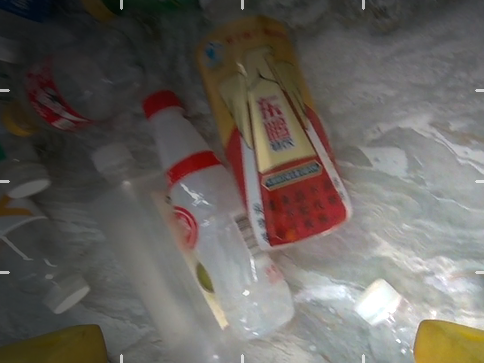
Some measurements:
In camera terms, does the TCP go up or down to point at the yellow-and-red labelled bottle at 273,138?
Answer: Up.
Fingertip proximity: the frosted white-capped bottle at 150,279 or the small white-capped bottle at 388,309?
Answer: The small white-capped bottle.
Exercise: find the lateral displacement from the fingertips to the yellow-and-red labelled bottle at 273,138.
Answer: 0.4 inches right.
